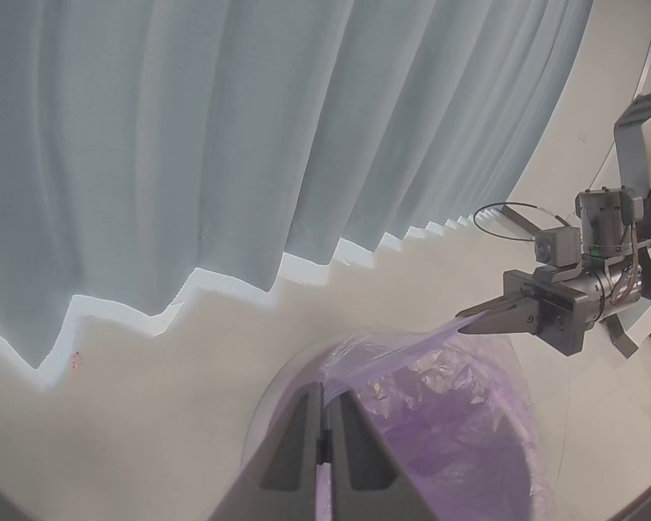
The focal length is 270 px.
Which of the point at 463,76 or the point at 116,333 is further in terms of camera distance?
the point at 463,76

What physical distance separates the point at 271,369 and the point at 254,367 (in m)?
0.027

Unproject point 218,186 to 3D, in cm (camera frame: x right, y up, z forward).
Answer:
(-16.7, 11.4, 38.4)

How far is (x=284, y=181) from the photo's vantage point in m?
0.375

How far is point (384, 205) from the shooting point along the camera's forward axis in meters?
0.657

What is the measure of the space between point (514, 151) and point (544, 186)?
0.845m

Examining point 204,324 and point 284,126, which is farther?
point 204,324

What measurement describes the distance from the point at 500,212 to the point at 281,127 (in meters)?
2.363

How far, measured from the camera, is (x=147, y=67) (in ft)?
0.579

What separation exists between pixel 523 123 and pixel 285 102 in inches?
57.59

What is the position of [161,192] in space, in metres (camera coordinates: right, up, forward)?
(-0.197, 0.081, 0.281)

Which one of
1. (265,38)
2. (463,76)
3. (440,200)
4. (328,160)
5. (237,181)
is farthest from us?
(440,200)

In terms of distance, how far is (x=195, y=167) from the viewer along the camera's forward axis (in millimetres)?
347

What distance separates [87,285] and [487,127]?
4.065 feet

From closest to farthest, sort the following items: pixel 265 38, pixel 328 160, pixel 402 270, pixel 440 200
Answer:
pixel 265 38 → pixel 328 160 → pixel 402 270 → pixel 440 200

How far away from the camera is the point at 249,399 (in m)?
0.358

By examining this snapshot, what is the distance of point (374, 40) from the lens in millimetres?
346

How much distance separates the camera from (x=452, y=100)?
593mm

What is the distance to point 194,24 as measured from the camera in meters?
0.197

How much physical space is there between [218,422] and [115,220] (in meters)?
0.296

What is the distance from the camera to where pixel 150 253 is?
1.000 ft

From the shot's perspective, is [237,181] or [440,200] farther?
[440,200]

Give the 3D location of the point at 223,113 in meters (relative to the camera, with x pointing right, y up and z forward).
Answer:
(-0.140, 0.203, 0.320)
